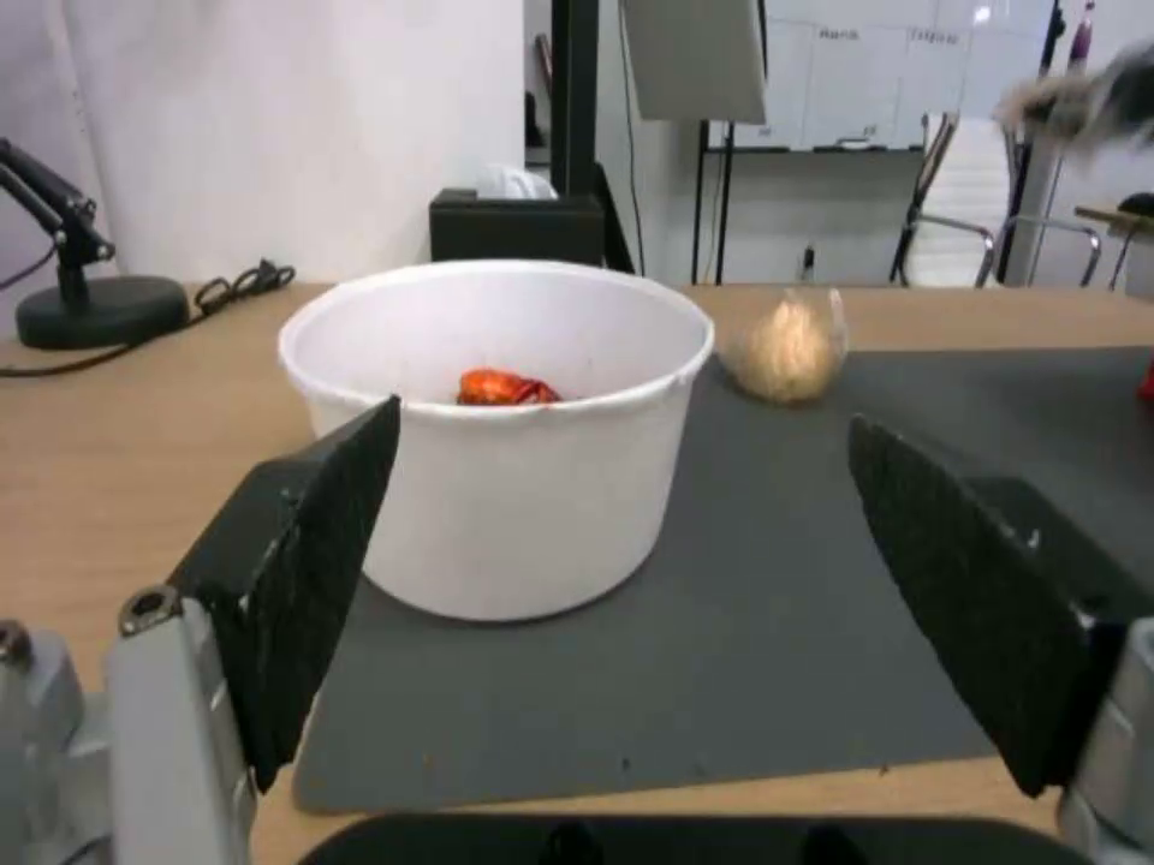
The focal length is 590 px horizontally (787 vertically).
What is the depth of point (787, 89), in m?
2.682
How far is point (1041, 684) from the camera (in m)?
0.077
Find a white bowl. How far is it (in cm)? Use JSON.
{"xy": [518, 512], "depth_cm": 24.9}
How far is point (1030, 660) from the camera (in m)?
0.079
